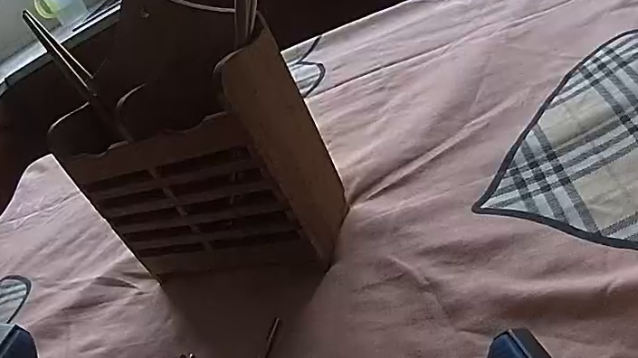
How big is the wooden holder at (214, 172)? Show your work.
Actual size ≈ 18.3 cm
Edge pixels: (122, 12), (245, 266)
Apparent size = sqrt((245 - 122)^2 + (266 - 12)^2) = 282 px
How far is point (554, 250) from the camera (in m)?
0.248
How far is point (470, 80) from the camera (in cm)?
40.5
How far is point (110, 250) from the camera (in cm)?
47.1
